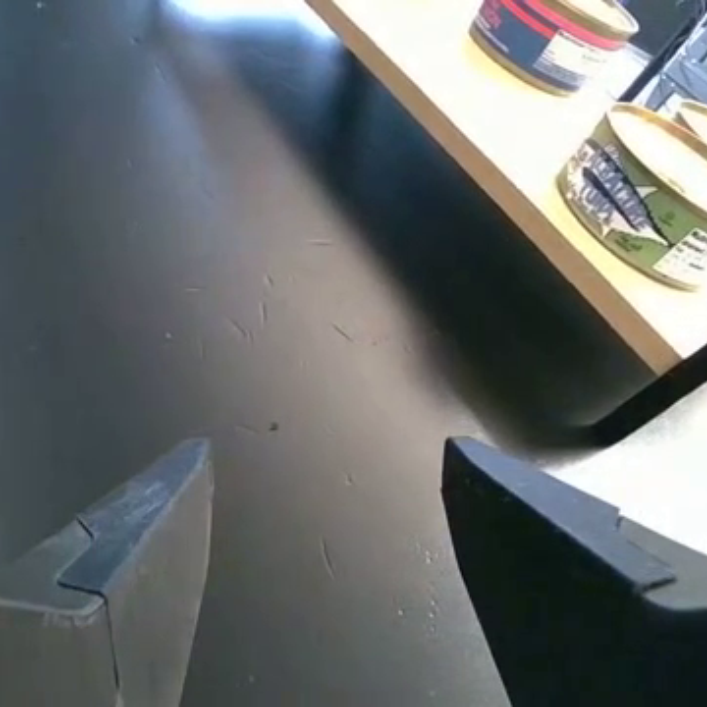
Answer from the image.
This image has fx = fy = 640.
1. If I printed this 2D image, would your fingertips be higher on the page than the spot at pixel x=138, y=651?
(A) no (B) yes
B
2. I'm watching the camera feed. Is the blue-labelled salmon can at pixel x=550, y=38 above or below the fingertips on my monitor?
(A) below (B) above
B
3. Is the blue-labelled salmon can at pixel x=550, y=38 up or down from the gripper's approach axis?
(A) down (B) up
B
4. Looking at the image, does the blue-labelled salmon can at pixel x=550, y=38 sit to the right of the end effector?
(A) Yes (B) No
A
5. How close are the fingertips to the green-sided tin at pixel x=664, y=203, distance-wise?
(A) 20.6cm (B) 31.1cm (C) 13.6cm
A
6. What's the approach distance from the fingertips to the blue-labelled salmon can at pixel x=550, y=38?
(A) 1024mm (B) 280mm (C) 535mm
B
